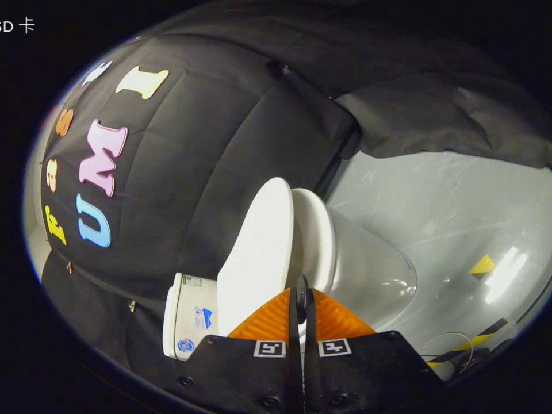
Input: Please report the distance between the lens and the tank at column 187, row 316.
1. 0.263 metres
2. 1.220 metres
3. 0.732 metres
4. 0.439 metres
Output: 4
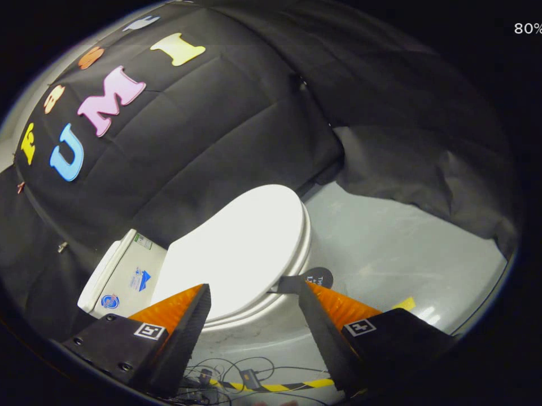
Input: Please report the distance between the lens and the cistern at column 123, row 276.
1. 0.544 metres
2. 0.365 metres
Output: 2
